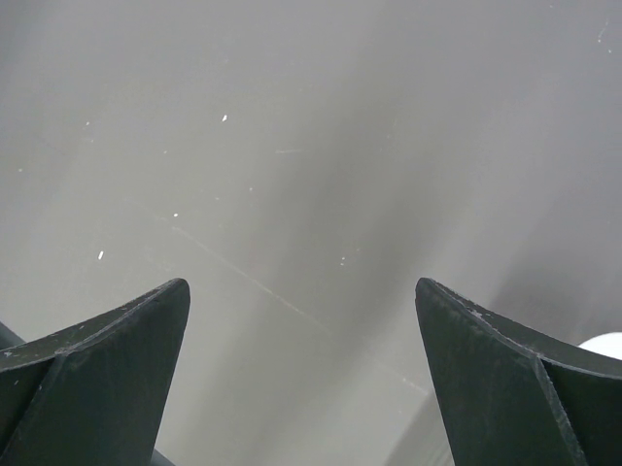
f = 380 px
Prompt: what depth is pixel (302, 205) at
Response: Somewhere near 35.1 cm.

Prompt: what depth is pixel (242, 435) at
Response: Somewhere near 33.8 cm.

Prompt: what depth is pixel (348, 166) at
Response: Somewhere near 34.7 cm.

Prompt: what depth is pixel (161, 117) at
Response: Somewhere near 38.7 cm.

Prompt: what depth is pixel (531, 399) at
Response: Somewhere near 7.4 cm.

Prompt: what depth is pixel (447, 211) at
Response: Somewhere near 32.7 cm.

